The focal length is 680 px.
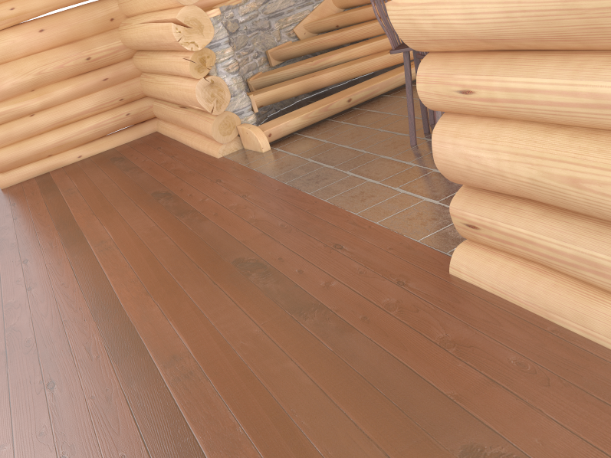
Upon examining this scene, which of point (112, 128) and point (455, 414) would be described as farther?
point (112, 128)

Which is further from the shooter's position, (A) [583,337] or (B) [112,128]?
(B) [112,128]

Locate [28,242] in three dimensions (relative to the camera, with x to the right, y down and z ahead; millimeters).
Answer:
(-2732, 134, 6841)

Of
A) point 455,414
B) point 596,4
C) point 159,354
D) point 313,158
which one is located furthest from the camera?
point 313,158

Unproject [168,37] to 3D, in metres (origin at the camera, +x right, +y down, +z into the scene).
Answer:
(-1.47, -2.05, 7.40)

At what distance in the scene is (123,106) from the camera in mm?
10215

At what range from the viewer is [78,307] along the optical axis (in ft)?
16.1

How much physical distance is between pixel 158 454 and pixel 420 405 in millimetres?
1188

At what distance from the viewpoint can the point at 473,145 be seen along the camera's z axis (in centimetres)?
318

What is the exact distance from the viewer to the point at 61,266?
584 centimetres

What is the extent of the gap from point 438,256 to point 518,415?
59.3 inches

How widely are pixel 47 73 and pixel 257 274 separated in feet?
21.3

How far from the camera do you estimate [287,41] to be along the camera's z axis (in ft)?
29.9

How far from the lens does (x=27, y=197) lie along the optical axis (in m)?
8.78

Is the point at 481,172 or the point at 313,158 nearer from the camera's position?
the point at 481,172

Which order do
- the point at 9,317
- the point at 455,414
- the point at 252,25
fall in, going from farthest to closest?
1. the point at 252,25
2. the point at 9,317
3. the point at 455,414

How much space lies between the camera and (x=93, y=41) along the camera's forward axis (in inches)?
385

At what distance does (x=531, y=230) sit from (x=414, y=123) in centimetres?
304

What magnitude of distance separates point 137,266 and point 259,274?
50.9 inches

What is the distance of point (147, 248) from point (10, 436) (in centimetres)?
227

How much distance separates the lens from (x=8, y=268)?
246 inches

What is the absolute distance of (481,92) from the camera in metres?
2.97

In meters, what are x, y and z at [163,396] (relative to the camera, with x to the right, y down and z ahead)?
(-0.72, 0.85, 3.46)
